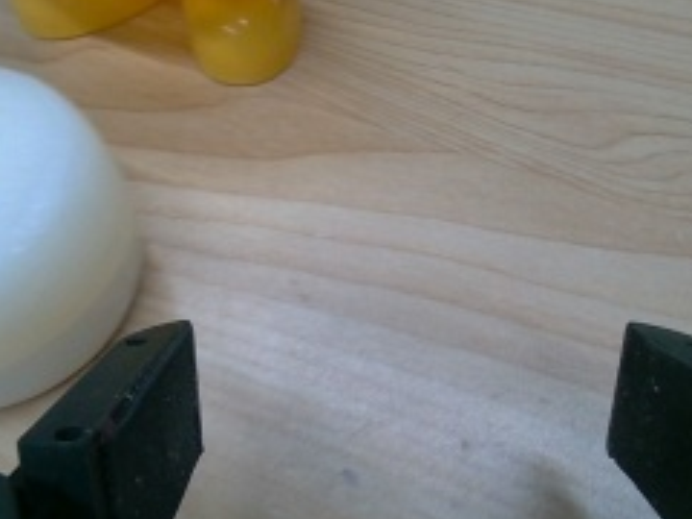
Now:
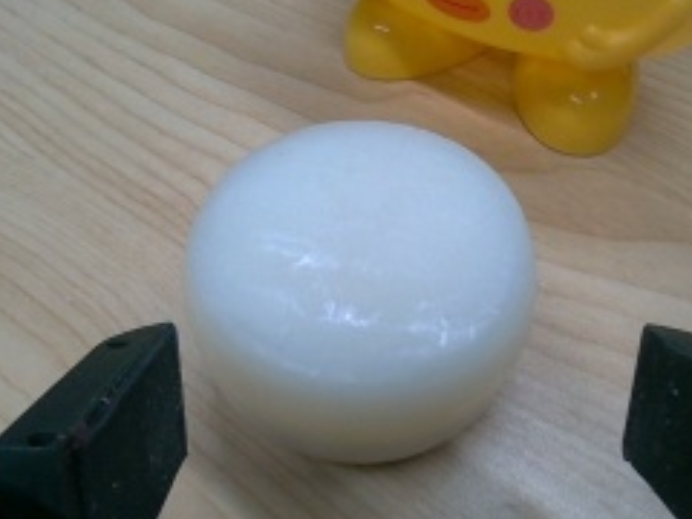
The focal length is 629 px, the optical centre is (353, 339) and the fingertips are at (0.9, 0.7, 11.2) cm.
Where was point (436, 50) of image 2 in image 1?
[107, 2]
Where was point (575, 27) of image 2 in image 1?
out of view
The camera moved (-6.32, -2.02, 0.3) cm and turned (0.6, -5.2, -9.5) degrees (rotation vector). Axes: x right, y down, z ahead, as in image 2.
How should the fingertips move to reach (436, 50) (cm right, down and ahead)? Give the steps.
Match in image 1: (107, 2)
Lens distortion: small
Without the rotation = (107, 2) rotated by (-0.6, 5.2, 9.5) degrees = (227, -11)
Parallax in x = 227 - 436 = -209 px
Pixels from centre = 227 - 353 = -126 px
Depth = (focal length · move right - pixels from centre · move ahead) / parallax = (629 · (-6.32) - (-126) · 0.3) / (-209) = (-3975.28 - (-37.8)) / (-209) = -3937.48 / (-209) = 18.8 cm
Right of the camera = (x - centre x) · depth / focal length = (436 - 353) · 18.8 / 629 = 2.5 cm
Down from the camera = (y - centre y) · depth / focal length = (50 - 339) · 18.8 / 629 = -8.6 cm
Offset = (right, down, depth) - fingertips = (2.5, -8.6, 18.8) - (0.9, 0.7, 11.2) = (1.6, -9.3, 7.6) cm
Is that point where the fingertips would close? no
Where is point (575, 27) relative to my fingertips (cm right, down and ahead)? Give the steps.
Match in image 1: out of view, so can't triangulate
Depth by eye ≈ 14.0 cm
Right of the camera = (x - centre x) · depth / focal length = (575 - 353) · 14.0 / 629 = 4.9 cm
Down from the camera = (y - centre y) · depth / focal length = (27 - 339) · 14.0 / 629 = -6.9 cm
Offset = (right, down, depth) - fingertips = (4.9, -6.9, 14.0) - (0.9, 0.7, 11.2) = (4.0, -7.6, 2.8) cm
Is that point where the fingertips would close? no
